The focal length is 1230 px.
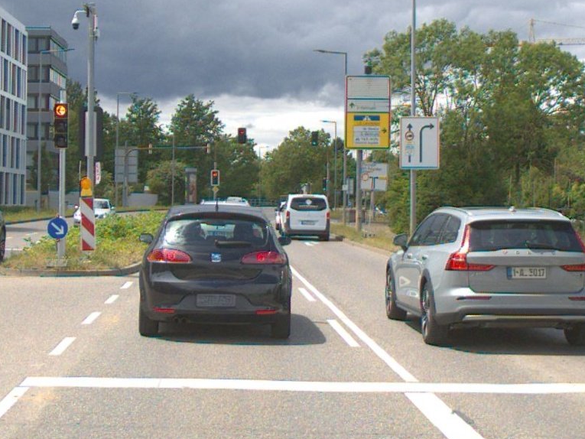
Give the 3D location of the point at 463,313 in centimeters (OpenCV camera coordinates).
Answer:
(177, 92, 1292)

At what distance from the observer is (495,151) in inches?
3116

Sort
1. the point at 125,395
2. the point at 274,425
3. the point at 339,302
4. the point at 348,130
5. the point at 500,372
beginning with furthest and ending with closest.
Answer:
the point at 348,130
the point at 339,302
the point at 500,372
the point at 125,395
the point at 274,425

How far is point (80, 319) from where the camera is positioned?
15741mm

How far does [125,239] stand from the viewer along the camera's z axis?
1219 inches

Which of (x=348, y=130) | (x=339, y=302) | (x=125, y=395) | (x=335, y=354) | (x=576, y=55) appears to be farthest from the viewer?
(x=576, y=55)

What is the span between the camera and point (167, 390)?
9949 millimetres

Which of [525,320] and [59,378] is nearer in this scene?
[59,378]

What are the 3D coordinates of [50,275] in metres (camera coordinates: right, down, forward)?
(-4.62, 1.02, 23.42)

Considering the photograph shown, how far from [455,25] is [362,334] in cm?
6712

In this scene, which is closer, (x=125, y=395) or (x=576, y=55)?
(x=125, y=395)

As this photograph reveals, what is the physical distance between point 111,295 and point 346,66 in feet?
178

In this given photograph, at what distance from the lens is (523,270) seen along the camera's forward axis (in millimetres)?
12881

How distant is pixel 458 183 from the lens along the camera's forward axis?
79072 mm

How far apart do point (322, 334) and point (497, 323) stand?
229 centimetres

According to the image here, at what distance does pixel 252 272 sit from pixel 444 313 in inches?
81.8

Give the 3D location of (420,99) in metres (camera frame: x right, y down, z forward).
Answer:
(7.99, -7.17, 77.24)

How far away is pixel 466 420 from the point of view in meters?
8.98

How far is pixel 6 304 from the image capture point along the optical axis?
17736 mm

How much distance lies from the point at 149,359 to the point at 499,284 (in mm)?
3721

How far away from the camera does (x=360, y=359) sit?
1239cm

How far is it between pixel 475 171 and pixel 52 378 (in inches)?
2740

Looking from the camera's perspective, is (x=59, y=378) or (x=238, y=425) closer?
(x=238, y=425)
